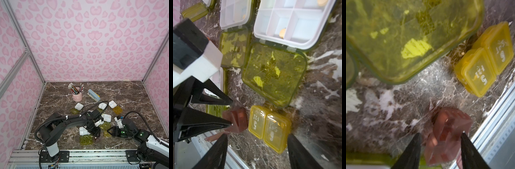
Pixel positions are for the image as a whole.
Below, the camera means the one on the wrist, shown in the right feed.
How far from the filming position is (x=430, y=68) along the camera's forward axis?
0.088 metres

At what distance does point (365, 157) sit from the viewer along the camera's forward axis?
0.087 metres

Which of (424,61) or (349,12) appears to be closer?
(349,12)

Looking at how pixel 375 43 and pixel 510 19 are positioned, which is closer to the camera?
pixel 375 43

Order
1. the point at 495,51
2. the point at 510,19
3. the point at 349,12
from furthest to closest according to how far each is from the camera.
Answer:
1. the point at 510,19
2. the point at 495,51
3. the point at 349,12

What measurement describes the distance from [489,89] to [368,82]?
0.147 meters

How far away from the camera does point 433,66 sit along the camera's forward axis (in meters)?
0.089

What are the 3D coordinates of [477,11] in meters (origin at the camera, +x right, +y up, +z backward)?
(0.045, 0.065, -0.085)

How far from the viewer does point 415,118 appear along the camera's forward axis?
0.325 ft

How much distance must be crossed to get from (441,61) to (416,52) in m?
0.025

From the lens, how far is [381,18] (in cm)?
6.4

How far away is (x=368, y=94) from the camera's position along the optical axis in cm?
7.6

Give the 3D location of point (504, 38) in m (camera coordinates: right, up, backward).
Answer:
(0.067, 0.039, -0.078)

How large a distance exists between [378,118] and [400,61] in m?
0.049

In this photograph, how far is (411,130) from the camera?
0.335 ft

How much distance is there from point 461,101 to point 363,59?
0.340ft

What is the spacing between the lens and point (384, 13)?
0.064 meters

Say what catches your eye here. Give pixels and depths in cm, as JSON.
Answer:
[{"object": "small brown box", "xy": [449, 129], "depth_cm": 9.2}]
